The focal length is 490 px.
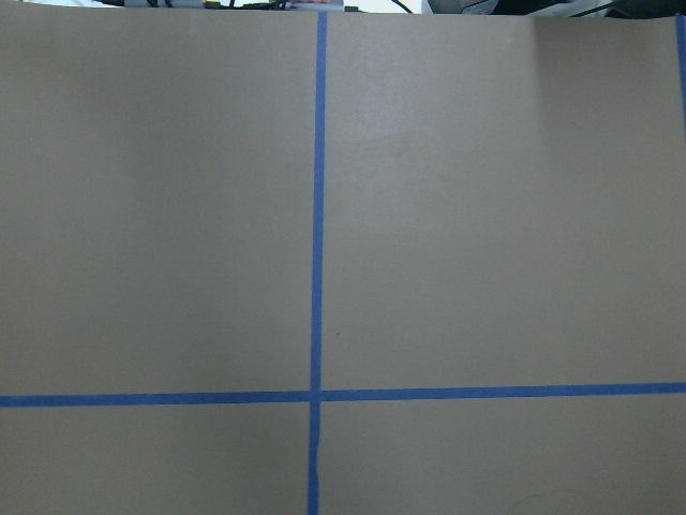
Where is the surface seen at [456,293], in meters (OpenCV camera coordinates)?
(0.111, 0.037, 0.487)

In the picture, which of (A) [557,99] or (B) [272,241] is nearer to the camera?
(B) [272,241]

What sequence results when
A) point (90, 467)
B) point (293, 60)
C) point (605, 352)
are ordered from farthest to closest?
point (293, 60) > point (605, 352) > point (90, 467)

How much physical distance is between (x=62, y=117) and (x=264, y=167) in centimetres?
20.7

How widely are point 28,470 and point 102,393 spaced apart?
0.089 metres

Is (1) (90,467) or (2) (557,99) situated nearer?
(1) (90,467)

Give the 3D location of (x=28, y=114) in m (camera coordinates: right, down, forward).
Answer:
(-0.315, -0.141, 0.492)

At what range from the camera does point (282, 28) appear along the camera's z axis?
526mm

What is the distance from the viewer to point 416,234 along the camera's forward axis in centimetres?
49.5

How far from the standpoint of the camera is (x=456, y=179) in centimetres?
50.8

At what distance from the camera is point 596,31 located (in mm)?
548

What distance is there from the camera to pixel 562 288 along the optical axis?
0.494 metres

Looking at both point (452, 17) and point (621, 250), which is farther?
point (452, 17)

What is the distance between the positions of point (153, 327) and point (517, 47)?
47.7cm

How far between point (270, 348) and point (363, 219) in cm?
15.5

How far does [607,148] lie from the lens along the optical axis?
524 mm

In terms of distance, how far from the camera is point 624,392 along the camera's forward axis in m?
0.480

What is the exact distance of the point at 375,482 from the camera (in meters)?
0.451

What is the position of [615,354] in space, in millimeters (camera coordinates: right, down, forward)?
(268, 97, 486)

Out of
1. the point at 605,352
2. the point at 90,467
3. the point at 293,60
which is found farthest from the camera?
the point at 293,60

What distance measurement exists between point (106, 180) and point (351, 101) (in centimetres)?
25.8

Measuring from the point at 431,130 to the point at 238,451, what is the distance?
0.367 m

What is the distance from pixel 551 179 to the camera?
514 millimetres
